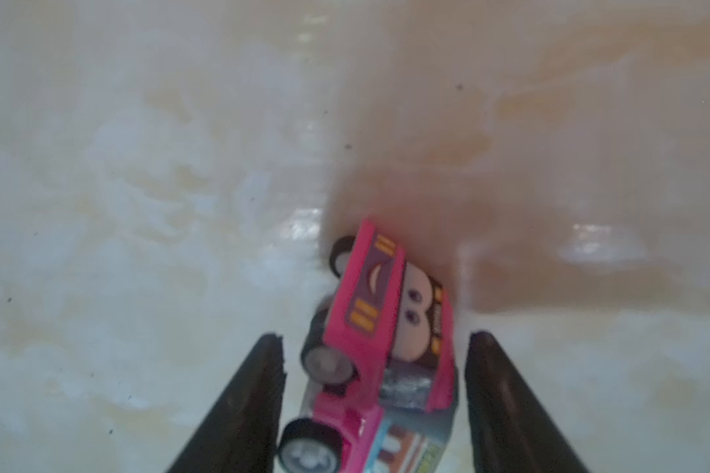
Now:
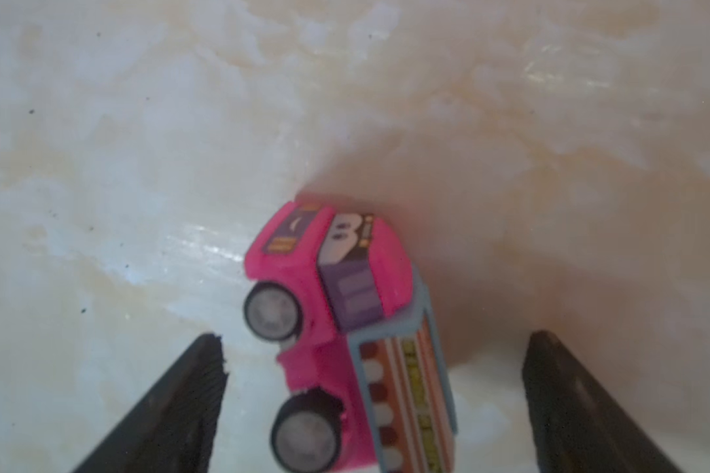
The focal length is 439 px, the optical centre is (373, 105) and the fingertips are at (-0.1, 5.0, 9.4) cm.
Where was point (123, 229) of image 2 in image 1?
[116, 372]
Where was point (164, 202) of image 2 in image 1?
[139, 349]
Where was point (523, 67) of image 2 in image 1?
[388, 202]
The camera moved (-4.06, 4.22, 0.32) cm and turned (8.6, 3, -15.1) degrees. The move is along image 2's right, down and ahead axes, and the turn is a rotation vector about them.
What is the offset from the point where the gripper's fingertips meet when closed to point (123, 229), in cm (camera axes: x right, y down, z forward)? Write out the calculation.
Same point in image 1: (116, 372)
Lens distortion: small, but non-square pixels can throw off triangulation
Depth ≈ 11.9 cm
Right of the camera ≈ -6.8 cm
Down from the camera ≈ 3.2 cm
Offset = (right, down, depth) - fingertips = (-6.8, 3.2, 11.9) - (-0.1, 5.0, 9.4) = (-6.7, -1.8, 2.5) cm
Between the fingers? no
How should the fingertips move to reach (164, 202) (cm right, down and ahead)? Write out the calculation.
Same point in image 1: (139, 349)
Lens distortion: small
Corrected for the turn = (139, 349) rotated by (-8.6, -3, 15.1) degrees = (12, 369)
Parallax in y = 369 - 202 = 167 px
Pixels from centre = 369 - 105 = 264 px
Depth = (focal length * move down - pixels from centre * move ahead) / parallax = (439 * 4.22 - 264 * 0.32) / 167 = (1852.58 - 84.48) / 167 = 1768.1 / 167 = 10.6 cm
Right of the camera ≈ -5.1 cm
Down from the camera ≈ 2.2 cm
Offset = (right, down, depth) - fingertips = (-5.1, 2.2, 10.6) - (-0.1, 5.0, 9.4) = (-5.0, -2.8, 1.2) cm
Between the fingers? no
